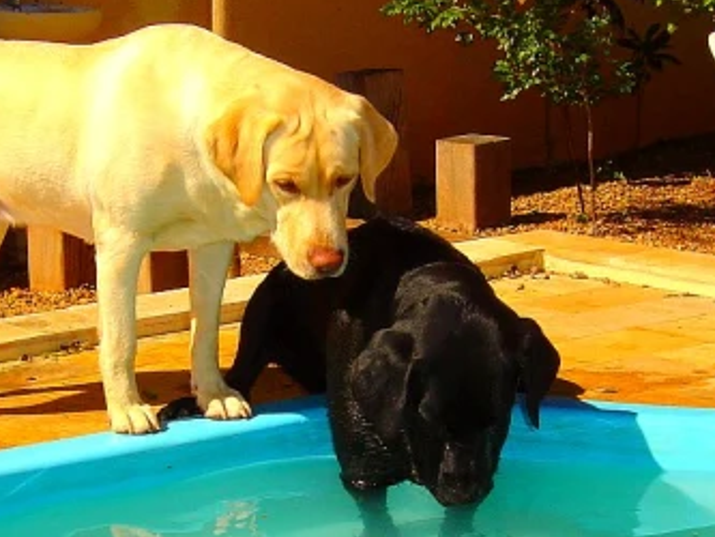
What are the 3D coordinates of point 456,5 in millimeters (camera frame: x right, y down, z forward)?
(505, -1348, 9649)

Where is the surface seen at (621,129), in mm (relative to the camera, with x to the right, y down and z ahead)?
(1658, -869, 11828)

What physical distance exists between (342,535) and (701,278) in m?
2.44

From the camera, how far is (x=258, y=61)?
470cm

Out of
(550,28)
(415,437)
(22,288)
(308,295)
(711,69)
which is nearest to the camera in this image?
(415,437)

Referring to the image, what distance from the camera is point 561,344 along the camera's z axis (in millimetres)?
6014

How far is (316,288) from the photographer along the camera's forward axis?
519 cm

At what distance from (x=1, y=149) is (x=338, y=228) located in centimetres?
99

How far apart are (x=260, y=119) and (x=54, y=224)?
93cm

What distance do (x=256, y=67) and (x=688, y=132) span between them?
810 cm

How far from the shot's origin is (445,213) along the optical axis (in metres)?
9.34

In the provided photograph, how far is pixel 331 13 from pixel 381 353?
6.08 m

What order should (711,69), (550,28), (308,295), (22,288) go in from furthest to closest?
(711,69)
(550,28)
(22,288)
(308,295)

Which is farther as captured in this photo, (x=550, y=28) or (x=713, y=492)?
(x=550, y=28)

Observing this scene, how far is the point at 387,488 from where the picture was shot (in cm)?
479

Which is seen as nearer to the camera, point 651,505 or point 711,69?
point 651,505

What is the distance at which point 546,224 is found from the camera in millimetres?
9583

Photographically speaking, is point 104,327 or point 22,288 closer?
point 104,327

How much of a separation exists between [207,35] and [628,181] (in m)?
6.43

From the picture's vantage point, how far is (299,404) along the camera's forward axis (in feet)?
17.3

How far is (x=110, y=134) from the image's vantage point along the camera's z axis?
4632 millimetres

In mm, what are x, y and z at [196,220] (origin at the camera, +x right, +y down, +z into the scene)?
(-412, -123, 4769)

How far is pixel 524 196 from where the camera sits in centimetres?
1048
